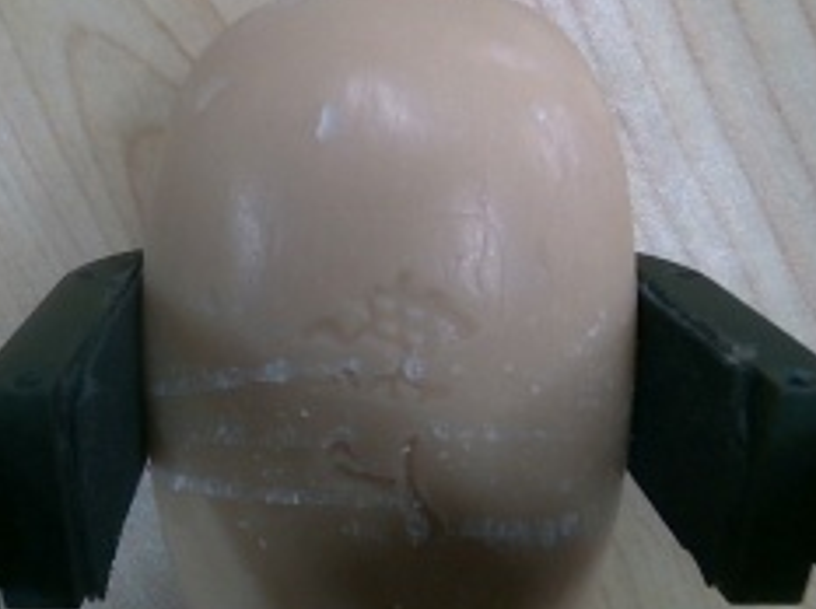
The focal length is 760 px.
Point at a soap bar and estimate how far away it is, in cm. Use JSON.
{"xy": [390, 257], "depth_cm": 7.3}
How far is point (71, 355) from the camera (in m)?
0.072
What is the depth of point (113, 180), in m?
0.104
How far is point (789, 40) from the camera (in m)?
0.097
